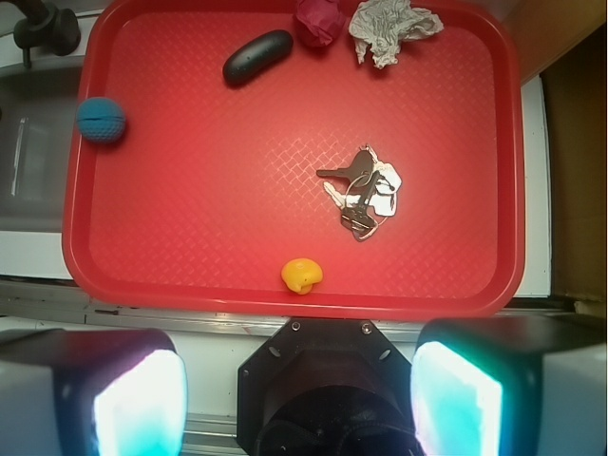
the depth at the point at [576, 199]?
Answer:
around 10.3 inches
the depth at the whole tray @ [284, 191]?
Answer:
around 11.3 inches
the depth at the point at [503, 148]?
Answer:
around 11.0 inches
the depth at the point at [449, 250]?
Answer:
around 11.0 inches
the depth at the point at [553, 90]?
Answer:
around 11.1 inches
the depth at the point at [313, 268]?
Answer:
around 10.5 inches
